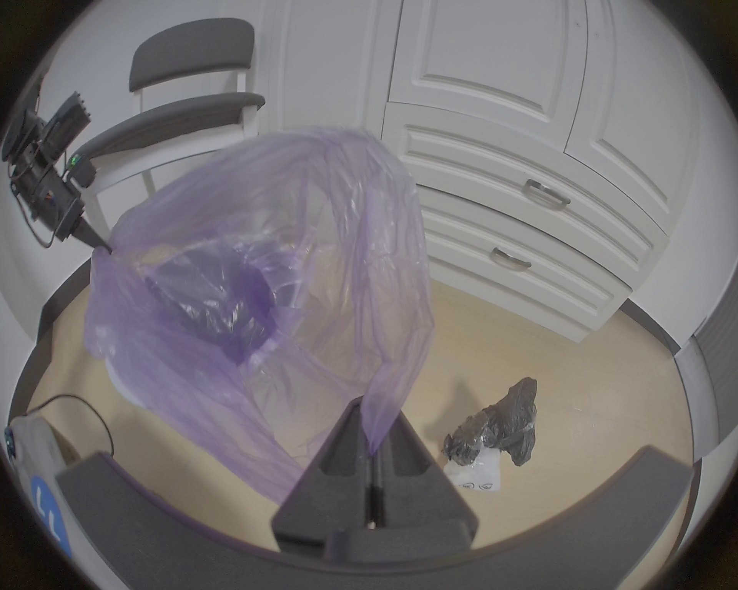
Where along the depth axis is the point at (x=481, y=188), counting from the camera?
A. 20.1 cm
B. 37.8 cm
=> B. 37.8 cm
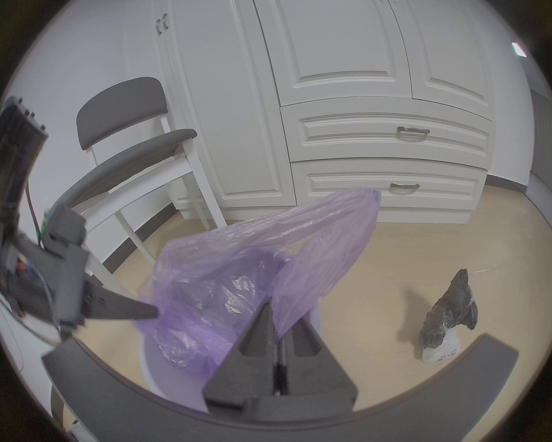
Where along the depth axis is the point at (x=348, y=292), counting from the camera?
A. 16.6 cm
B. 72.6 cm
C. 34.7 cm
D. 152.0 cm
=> C. 34.7 cm
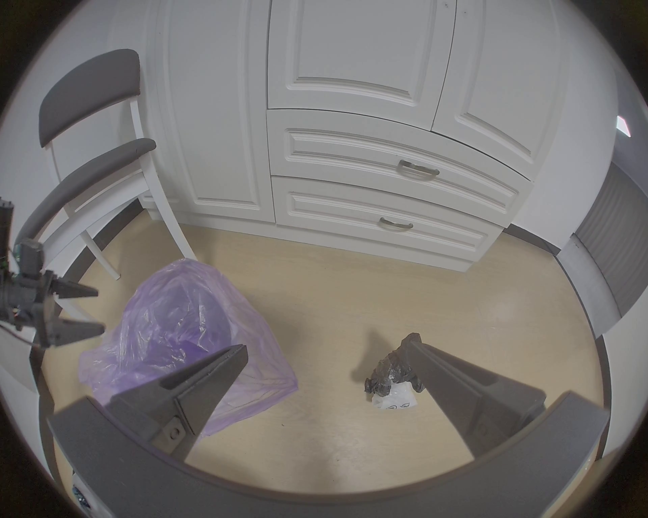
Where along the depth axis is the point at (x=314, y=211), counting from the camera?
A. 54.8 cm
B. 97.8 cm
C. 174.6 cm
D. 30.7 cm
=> A. 54.8 cm
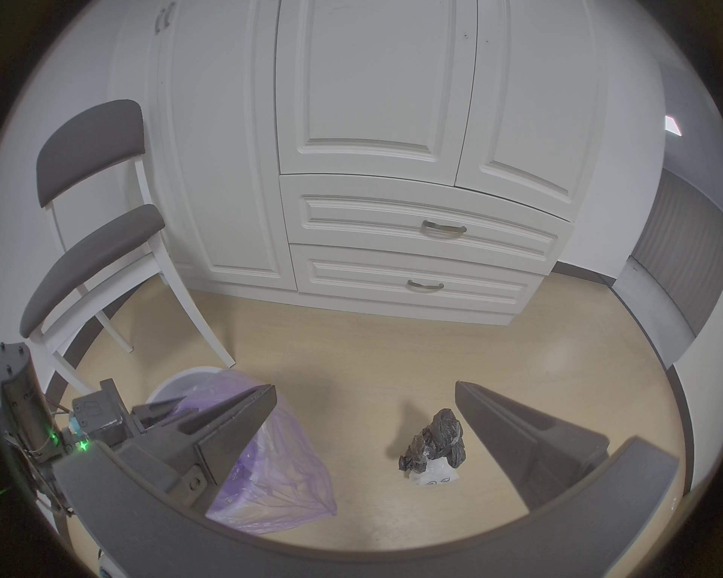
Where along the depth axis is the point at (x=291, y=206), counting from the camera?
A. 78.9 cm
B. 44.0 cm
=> B. 44.0 cm
